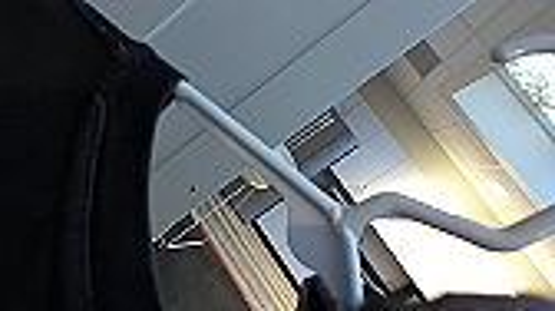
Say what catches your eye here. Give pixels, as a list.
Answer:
- black garment (67, 167)
- white hanger (332, 223)

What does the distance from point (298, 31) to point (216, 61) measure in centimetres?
14.3

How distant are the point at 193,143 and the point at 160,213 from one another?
145mm

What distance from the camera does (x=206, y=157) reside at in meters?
0.51

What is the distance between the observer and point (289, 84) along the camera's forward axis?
0.49 meters

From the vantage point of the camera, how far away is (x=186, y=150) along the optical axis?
0.51 m

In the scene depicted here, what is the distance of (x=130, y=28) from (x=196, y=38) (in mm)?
108

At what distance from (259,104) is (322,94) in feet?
0.35

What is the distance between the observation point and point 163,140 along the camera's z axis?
507mm

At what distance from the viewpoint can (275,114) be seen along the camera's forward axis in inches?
19.61

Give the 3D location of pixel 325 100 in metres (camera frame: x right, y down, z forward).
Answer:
(0.086, -0.105, 0.494)

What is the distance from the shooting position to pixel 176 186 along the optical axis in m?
0.52

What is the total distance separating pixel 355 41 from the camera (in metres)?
0.47

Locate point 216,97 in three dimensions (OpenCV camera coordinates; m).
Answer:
(-0.096, -0.111, 0.496)

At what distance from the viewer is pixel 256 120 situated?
19.71 inches
